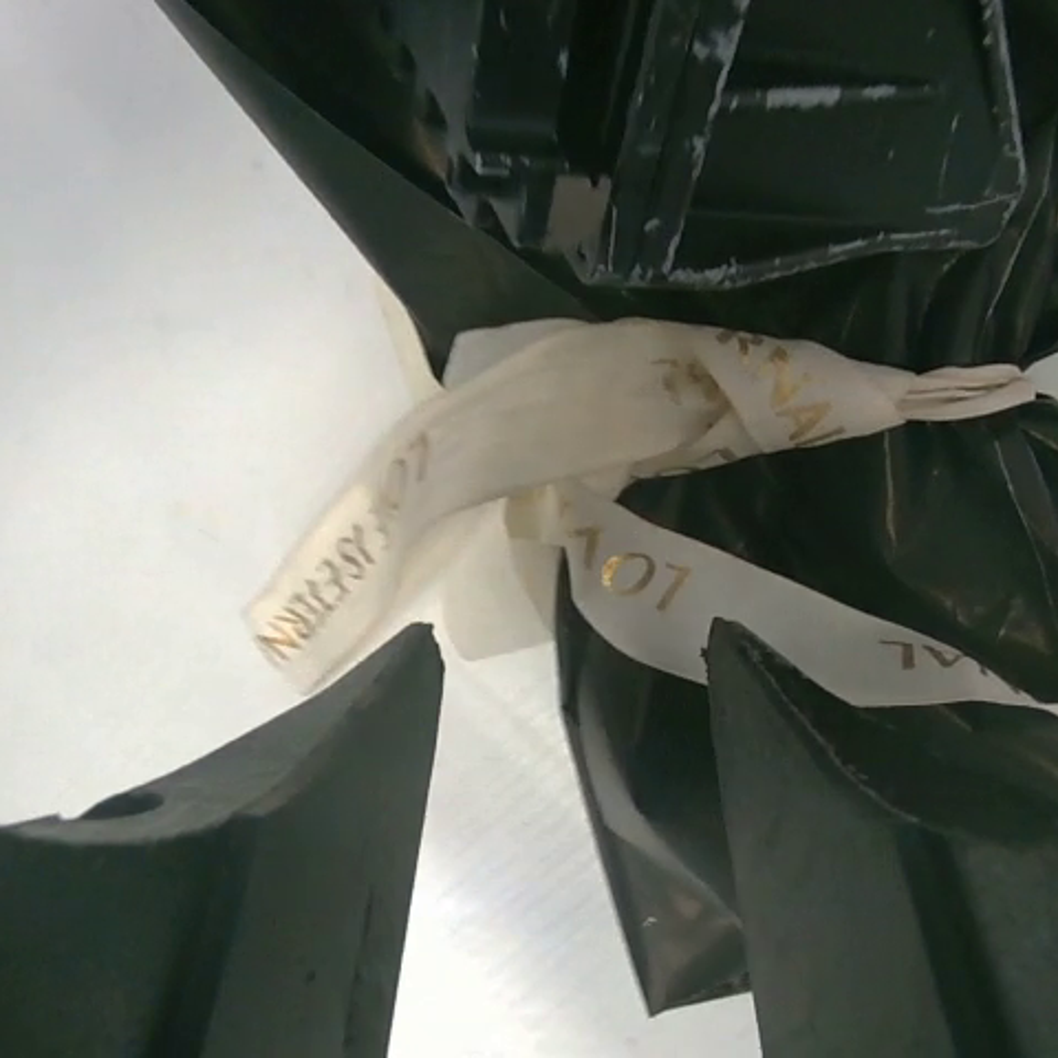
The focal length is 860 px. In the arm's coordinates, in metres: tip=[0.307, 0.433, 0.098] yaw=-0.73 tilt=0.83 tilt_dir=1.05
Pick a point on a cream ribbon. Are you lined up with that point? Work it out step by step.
Cream ribbon: at (622, 408)
Where the gripper would land if it went straight down: (583, 632)
Error right in the image ≈ 0.008 m
Error up in the image ≈ 0.041 m
Image right, in the arm's axes = (cos(yaw), sin(yaw)) = (cos(-0.73), sin(-0.73)) = (0.745, -0.667)
Image up, in the arm's axes = (-sin(yaw), cos(yaw)) = (0.667, 0.745)
Move = error right * image right + error up * image up = 0.008 * (0.745, -0.667) + 0.041 * (0.667, 0.745) = (0.033, 0.025) m
Target = tip + move = (0.307, 0.433) + (0.033, 0.025) = (0.340, 0.458) m
Length of the move = sqrt(0.033^2 + 0.025^2) = 0.041 m
Lined up (within 0.02 m)? 0.041 >= 0.02, so no
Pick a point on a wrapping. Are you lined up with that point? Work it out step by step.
Wrapping: at (909, 530)
Where the gripper would land if it went straight down: (583, 632)
Error right in the image ≈ 0.060 m
Error up in the image ≈ 0.018 m
Image right, in the arm's axes = (cos(yaw), sin(yaw)) = (cos(-0.73), sin(-0.73)) = (0.745, -0.667)
Image up, in the arm's axes = (-sin(yaw), cos(yaw)) = (0.667, 0.745)
Move = error right * image right + error up * image up = 0.060 * (0.745, -0.667) + 0.018 * (0.667, 0.745) = (0.057, -0.027) m
Target = tip + move = (0.307, 0.433) + (0.057, -0.027) = (0.364, 0.406) m
Length of the move = sqrt(0.057^2 + (-0.027)^2) = 0.063 m
Lined up (within 0.02 m)? 0.063 >= 0.02, so no
